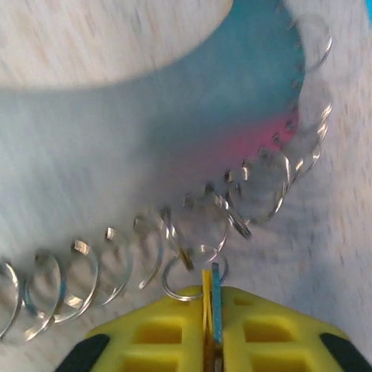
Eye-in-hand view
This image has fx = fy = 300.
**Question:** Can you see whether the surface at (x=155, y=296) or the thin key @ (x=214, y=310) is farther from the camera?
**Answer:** That would be the surface at (x=155, y=296).

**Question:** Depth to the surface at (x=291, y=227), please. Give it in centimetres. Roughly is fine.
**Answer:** The camera is 14 centimetres from the surface at (x=291, y=227).

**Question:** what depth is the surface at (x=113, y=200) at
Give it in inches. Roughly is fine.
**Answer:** Close to 4 inches.

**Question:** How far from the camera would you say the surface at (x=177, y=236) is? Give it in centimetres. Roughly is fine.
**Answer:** About 11 centimetres from the camera.

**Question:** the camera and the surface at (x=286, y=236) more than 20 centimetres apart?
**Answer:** nope

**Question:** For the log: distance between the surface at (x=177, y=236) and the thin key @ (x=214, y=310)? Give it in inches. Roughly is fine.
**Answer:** Roughly 2 inches in a straight line.

